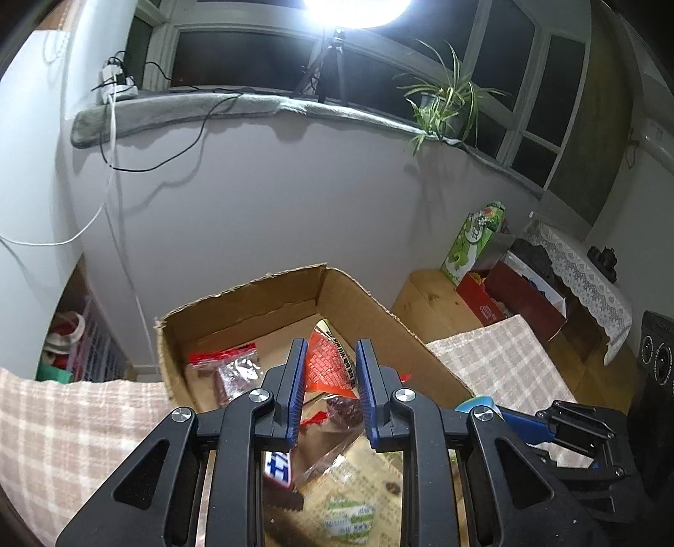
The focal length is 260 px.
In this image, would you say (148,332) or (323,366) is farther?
(148,332)

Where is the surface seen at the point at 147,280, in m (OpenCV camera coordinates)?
(-0.454, 0.001, 0.522)

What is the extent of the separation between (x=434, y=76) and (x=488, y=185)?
2.979 ft

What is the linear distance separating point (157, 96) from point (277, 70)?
34.15 inches

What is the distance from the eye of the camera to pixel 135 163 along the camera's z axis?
35.4cm

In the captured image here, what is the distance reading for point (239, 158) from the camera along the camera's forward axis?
43.9 centimetres

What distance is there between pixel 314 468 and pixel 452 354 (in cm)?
22.1

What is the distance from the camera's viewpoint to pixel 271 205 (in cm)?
53.0

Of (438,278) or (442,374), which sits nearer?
(442,374)

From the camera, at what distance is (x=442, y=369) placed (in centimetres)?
18.4

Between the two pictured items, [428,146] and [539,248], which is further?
[539,248]

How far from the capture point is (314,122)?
0.440 metres

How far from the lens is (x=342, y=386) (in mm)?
99

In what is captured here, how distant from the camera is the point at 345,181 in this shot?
1.815 ft

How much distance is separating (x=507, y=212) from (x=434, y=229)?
0.407 metres

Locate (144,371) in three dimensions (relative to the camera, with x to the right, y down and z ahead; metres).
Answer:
(-0.687, 0.336, 0.722)

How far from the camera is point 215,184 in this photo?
17.85 inches

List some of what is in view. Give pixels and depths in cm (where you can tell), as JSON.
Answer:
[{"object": "red box", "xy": [514, 303], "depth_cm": 66.9}, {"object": "orange-red snack packet", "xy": [331, 368], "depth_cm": 10.5}, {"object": "green carton", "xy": [472, 244], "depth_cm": 77.2}, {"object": "open cardboard box", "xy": [253, 295], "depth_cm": 21.1}, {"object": "red-topped clear packet", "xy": [230, 366]}, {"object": "wooden cabinet", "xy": [434, 301], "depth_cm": 78.2}]
